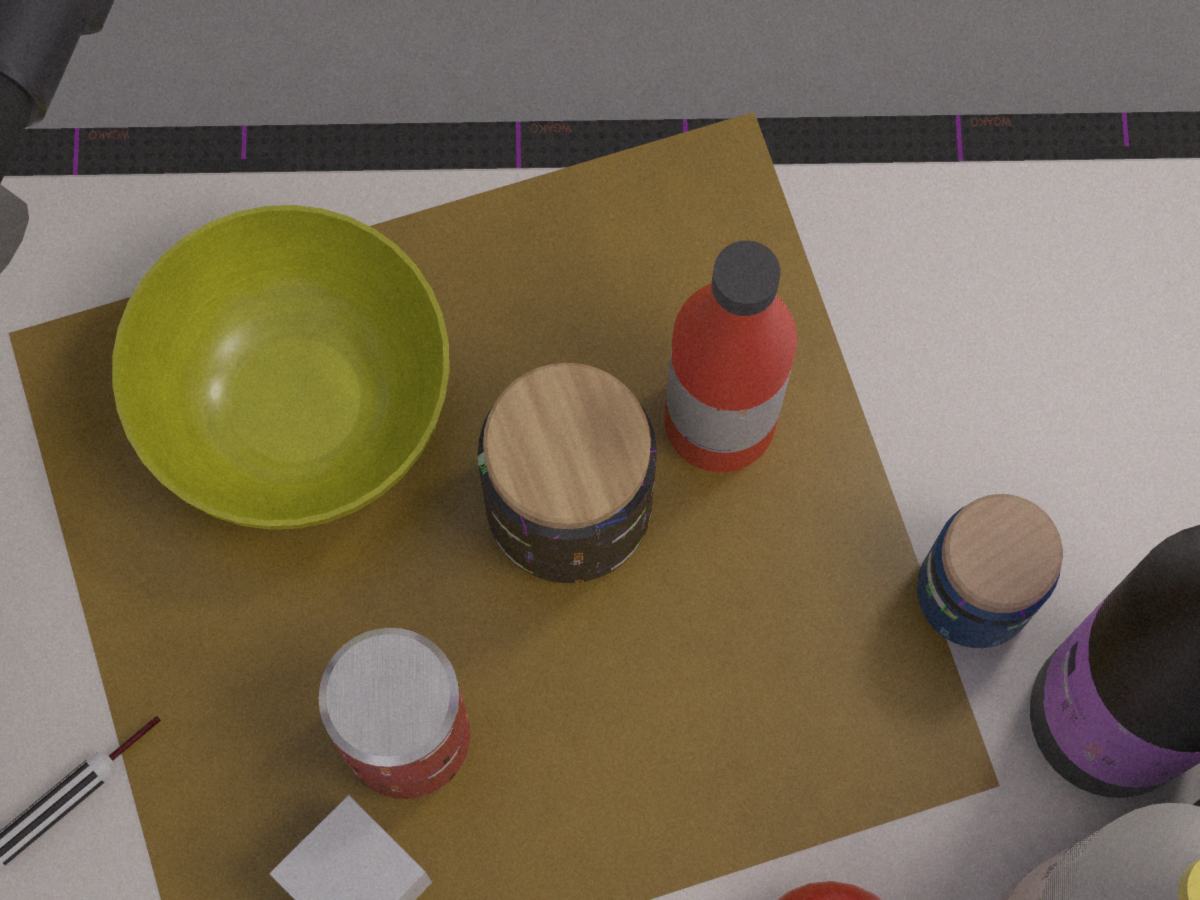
Q: what is distance between the screwdriver near (62, 799) and the block near (350, 862)
[A] 0.1 ft [B] 0.2 ft [C] 1.1 ft [D] 0.5 ft
A: [D]
Q: From where this photo was taken, how far away is the can near (395, 712)?
[A] 2.3 ft [B] 10.4 ft [C] 3.7 ft [D] 6.2 ft
A: [C]
Q: Farther one, the point at (251, 169) or the jar near (990, 570)?
[A] the jar near (990, 570) [B] the point at (251, 169)
A: [B]
Q: Say the depth of the point at (903, 410).
[A] 4.3 ft [B] 2.5 ft [C] 1.5 ft [D] 0.8 ft
A: [A]
Q: Please tell me the depth of the screwdriver near (62, 799) as seen from the camera.
[A] 5.9 ft [B] 2.8 ft [C] 4.1 ft [D] 8.6 ft
A: [C]
Q: How far is the block near (350, 862) from me, looking through this camera?
[A] 0.4 ft [B] 0.9 ft [C] 3.9 ft [D] 1.8 ft
A: [C]
Q: Farther one, the point at (779, 301) or the point at (805, 216)?
[A] the point at (779, 301) [B] the point at (805, 216)
A: [B]
Q: How far is the point at (686, 262) from me, looking through this camera?
[A] 14.2 ft [B] 4.4 ft [C] 7.9 ft
A: [B]
